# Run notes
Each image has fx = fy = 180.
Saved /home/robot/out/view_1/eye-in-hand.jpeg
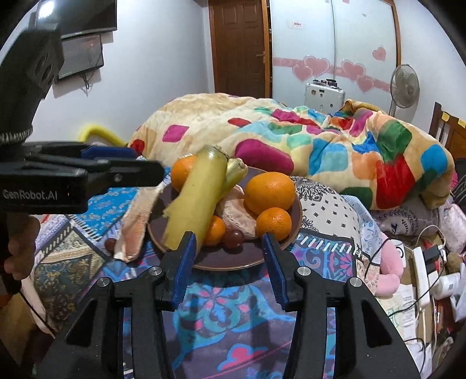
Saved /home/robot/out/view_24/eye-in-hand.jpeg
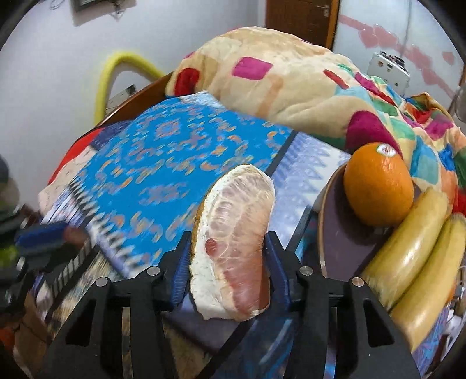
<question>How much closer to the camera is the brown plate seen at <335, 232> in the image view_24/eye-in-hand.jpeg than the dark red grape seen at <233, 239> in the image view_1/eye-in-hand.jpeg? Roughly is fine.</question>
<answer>64 millimetres.</answer>
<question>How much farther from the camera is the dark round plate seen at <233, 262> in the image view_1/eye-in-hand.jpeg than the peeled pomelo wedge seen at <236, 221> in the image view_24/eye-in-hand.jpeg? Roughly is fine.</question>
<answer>49 millimetres.</answer>
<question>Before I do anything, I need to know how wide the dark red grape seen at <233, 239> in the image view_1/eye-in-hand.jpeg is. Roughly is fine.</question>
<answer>Roughly 22 millimetres.</answer>
